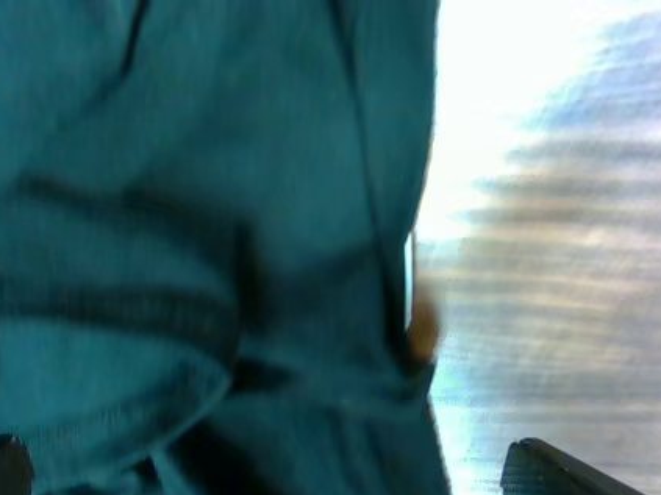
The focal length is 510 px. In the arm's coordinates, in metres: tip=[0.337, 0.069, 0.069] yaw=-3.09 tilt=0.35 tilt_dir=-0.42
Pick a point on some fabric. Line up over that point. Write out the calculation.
Fabric: pixel (133, 164)
Where the gripper would land: (325, 352)
Offset right in the image ≈ -0.065 m
Offset up in the image ≈ 0.050 m
Image right, in the arm's axes = (cos(yaw), sin(yaw)) = (cos(-3.09), sin(-3.09)) = (-0.999, -0.052)
Image up, in the arm's axes = (-sin(yaw), cos(yaw)) = (0.052, -0.999)
Move = offset right × image right + offset up × image up = -0.065 × (-0.999, -0.052) + 0.050 × (0.052, -0.999) = (0.068, -0.047) m
New position = tip + move = (0.337, 0.069) + (0.068, -0.047) = (0.405, 0.022) m
Length of the move = √(0.068² + (-0.047)²) = 0.083 m
Lined up before the move (within 0.02 m)? 0.083 ≥ 0.02, so no
